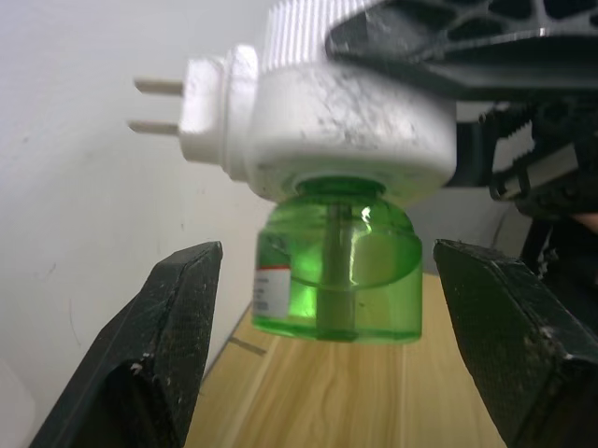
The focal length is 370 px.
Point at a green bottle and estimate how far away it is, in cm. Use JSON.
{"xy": [341, 299], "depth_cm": 8.8}
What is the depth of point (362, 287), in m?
0.087
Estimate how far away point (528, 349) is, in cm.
6.3
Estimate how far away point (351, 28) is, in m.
0.071
